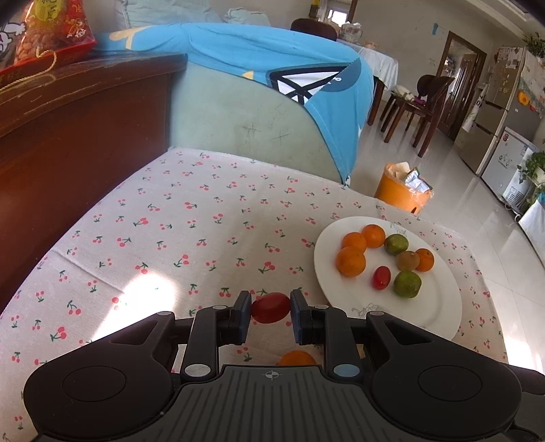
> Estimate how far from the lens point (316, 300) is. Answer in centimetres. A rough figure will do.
24cm from the camera.
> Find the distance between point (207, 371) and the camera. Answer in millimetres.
Estimated at 61mm.
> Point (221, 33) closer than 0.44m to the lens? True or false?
True
